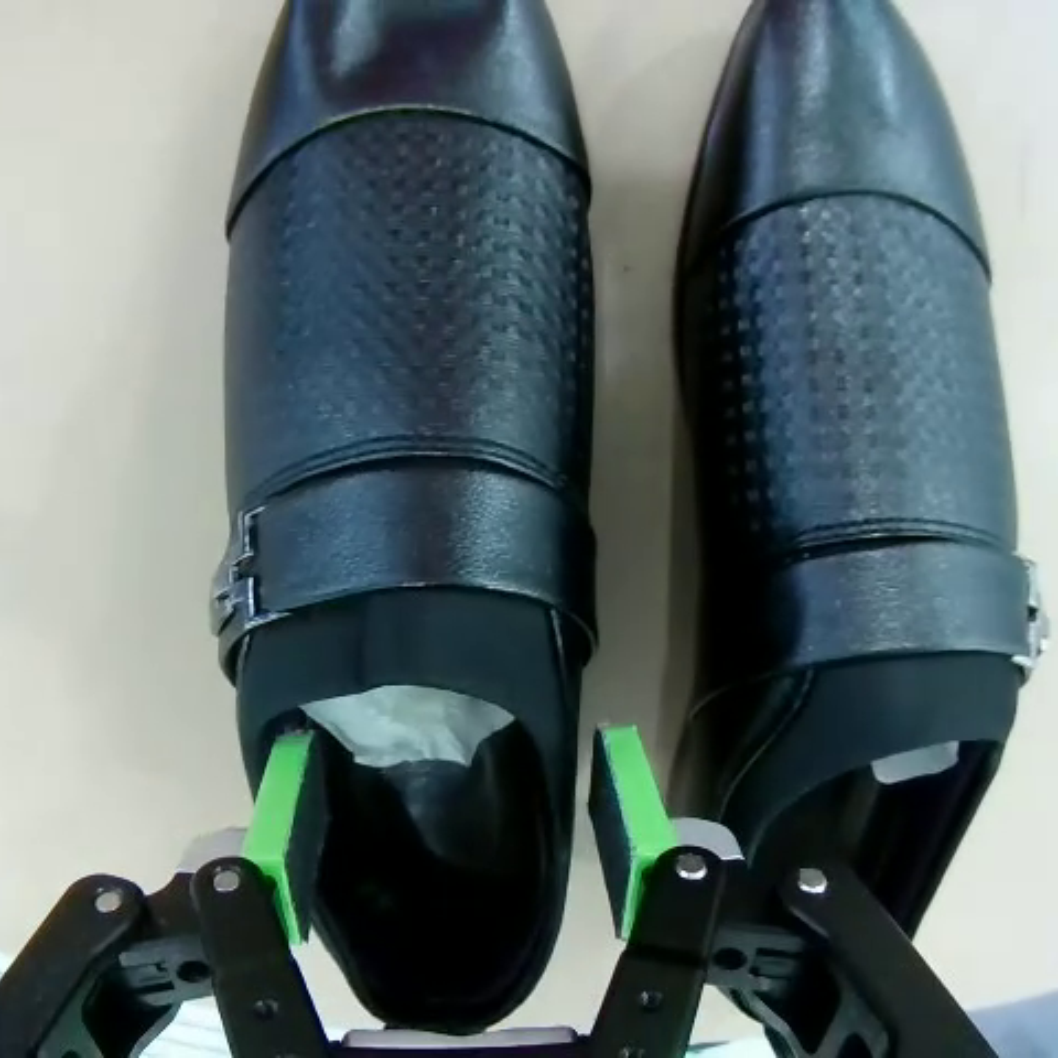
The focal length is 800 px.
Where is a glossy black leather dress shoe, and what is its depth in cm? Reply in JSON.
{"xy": [406, 583], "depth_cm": 13.1}
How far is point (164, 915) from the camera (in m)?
0.094
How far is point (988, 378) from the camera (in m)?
0.145
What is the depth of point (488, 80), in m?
0.146
